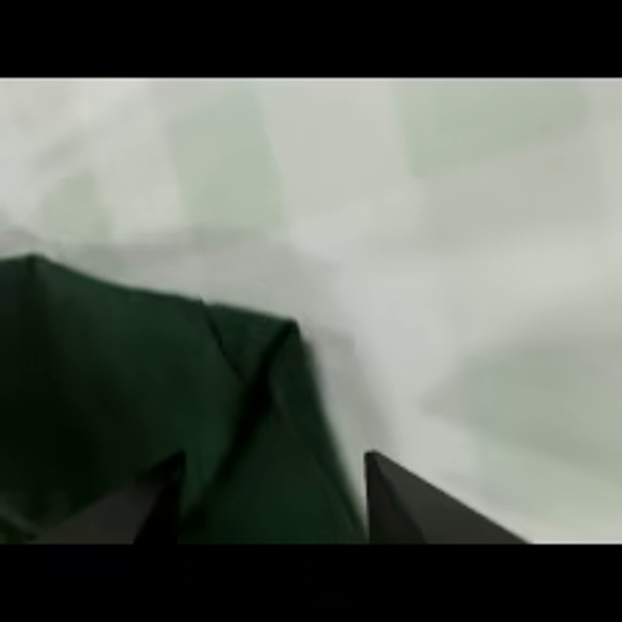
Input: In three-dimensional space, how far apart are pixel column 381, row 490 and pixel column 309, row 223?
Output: Looks like 7.5 cm.
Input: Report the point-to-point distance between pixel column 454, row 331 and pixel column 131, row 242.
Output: They're about 12.4 cm apart.
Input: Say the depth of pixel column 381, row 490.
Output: Looks like 17.4 cm.
